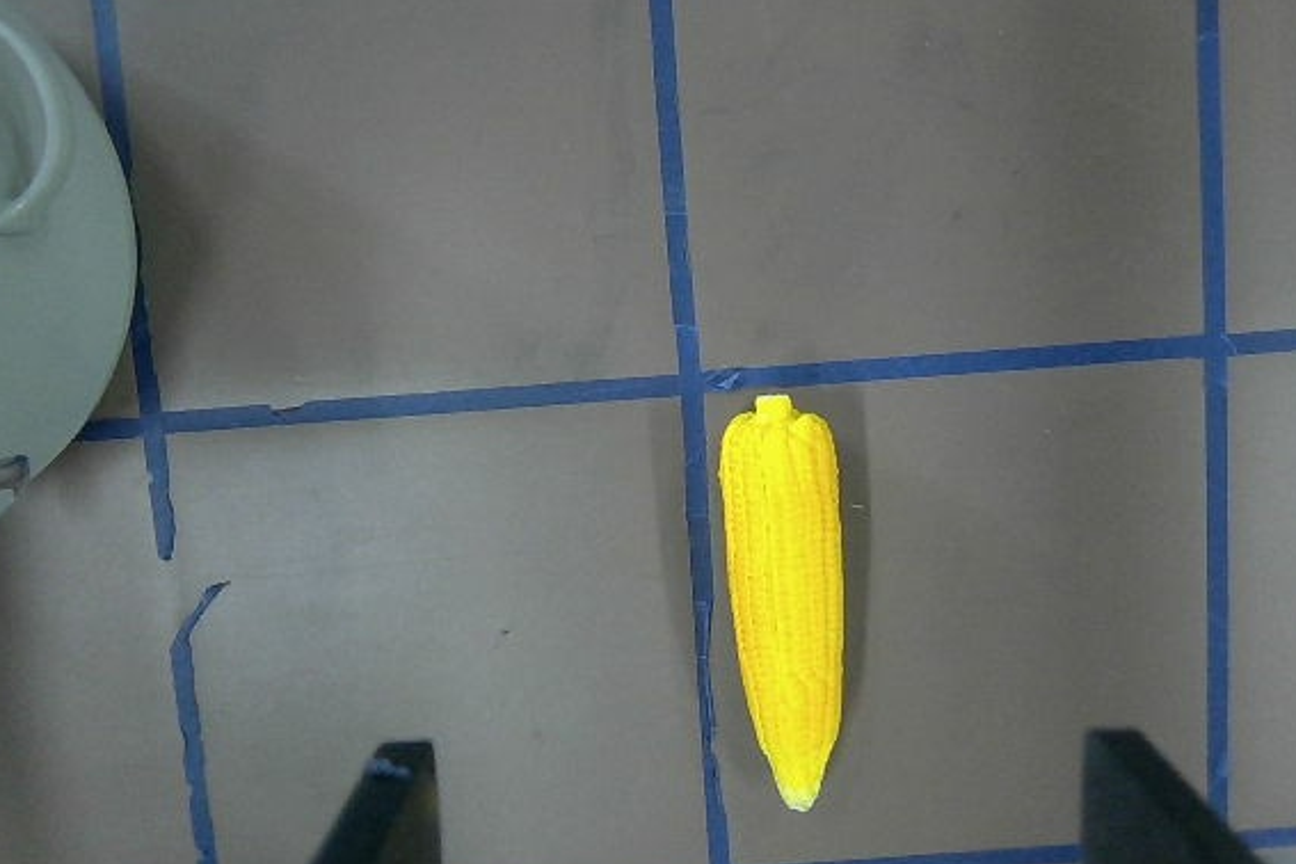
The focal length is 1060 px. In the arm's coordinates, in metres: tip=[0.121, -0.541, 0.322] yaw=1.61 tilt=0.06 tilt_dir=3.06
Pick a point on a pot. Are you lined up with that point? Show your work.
Pot: at (37, 236)
Spot straight below the gripper: (703, 470)
Error right in the picture ≈ -0.236 m
Error up in the picture ≈ 0.103 m
Picture right, in the arm's axes = (cos(yaw), sin(yaw)) = (cos(1.61), sin(1.61)) = (-0.039, 0.999)
Picture up, in the arm's axes = (-sin(yaw), cos(yaw)) = (-0.999, -0.039)
Move = error right × picture right + error up × picture up = -0.236 × (-0.039, 0.999) + 0.103 × (-0.999, -0.039) = (-0.094, -0.240) m
New position = tip + move = (0.121, -0.541) + (-0.094, -0.240) = (0.027, -0.781) m
Distance to move = √((-0.094)² + (-0.240)²) = 0.258 m
Lined up (within 0.02 m)? 0.258 ≥ 0.02, so no
